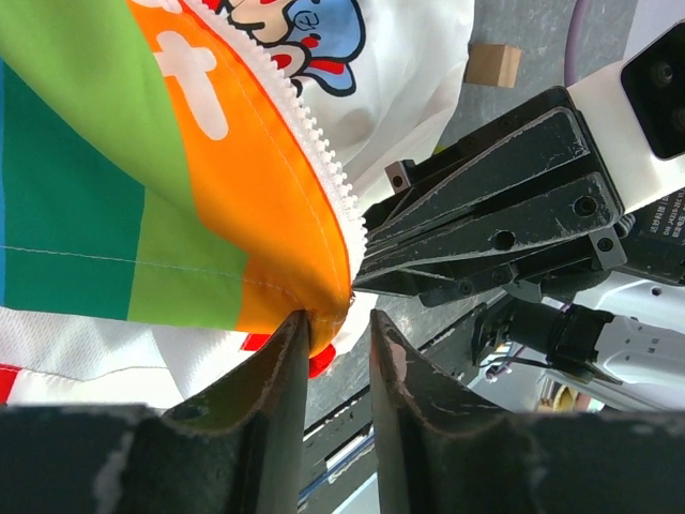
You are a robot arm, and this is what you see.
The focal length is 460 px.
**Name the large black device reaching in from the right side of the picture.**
a robot gripper

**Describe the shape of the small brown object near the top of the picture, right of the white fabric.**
a rectangular block

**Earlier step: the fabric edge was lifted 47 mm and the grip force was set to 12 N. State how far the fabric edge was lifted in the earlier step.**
The fabric edge was lifted 47 mm.

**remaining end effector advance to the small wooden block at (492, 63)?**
257 mm

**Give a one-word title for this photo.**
Teamwork

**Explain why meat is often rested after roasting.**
Resting helps the meat keep more of its juices when it is sliced.

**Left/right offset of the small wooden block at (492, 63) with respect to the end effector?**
right 118 mm

